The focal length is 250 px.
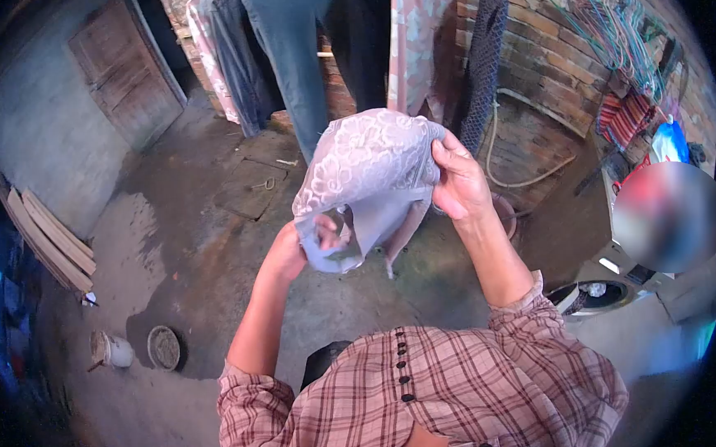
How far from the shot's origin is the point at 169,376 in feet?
3.774

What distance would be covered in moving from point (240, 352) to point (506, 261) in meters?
0.418

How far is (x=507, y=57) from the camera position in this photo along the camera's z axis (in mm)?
742

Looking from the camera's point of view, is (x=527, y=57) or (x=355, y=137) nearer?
(x=355, y=137)

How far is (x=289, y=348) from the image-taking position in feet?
4.510

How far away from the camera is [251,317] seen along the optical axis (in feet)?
1.156

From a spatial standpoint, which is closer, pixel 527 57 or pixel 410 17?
pixel 410 17

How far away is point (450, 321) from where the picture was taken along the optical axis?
5.036 feet

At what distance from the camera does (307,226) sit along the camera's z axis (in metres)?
0.350

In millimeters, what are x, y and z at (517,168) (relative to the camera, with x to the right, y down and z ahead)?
(925, -297, 1236)

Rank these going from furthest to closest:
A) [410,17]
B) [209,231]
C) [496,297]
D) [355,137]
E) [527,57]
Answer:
1. [209,231]
2. [527,57]
3. [410,17]
4. [496,297]
5. [355,137]

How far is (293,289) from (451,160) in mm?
1414

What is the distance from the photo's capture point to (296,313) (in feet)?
4.856

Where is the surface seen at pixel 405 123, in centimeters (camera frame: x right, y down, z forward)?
(5.2, -10.6, 25.3)

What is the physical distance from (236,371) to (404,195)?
36.5 cm

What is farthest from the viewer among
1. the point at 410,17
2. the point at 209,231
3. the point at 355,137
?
the point at 209,231

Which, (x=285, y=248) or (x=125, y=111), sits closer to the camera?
(x=285, y=248)

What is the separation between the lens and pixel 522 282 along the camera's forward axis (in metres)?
0.321

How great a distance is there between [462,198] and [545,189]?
1.277m

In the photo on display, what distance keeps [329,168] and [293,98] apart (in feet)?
2.380

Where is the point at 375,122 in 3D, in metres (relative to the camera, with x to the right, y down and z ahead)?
(0.020, -0.107, 0.254)

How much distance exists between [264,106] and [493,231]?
1068 mm

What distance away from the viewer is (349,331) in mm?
1388
